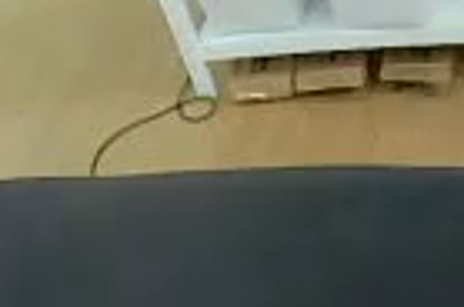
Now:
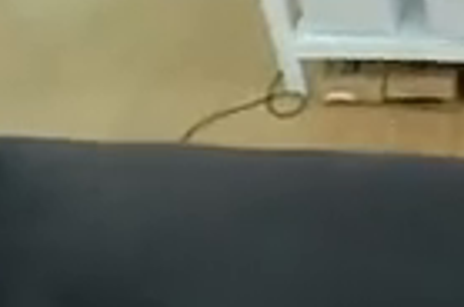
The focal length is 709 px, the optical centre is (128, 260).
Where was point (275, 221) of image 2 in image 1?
[128, 254]
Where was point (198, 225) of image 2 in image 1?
[55, 264]
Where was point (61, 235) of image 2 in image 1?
out of view
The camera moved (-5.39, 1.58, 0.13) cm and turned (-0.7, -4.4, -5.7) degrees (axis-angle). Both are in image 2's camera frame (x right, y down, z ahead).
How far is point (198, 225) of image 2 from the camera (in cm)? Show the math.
Same point in image 1: (55, 264)
Lens distortion: small
Without the rotation = (55, 264) rotated by (0.7, 4.4, 5.7) degrees = (110, 251)
Shift in x = 110 − 198 = -88 px
Pixels from centre = 110 − 128 = -18 px
Depth = (focal length × move right − pixels from centre × move ahead) ÷ shift = (709 × (-5.39) − (-18) × 0.13) ÷ (-88) = (-3821.51 − (-2.34)) ÷ (-88) = -3819.17 ÷ (-88) = 43.4 cm
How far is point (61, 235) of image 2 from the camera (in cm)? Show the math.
Same point in image 1: out of view, so can't triangulate
Depth by eye ≈ 47.5 cm
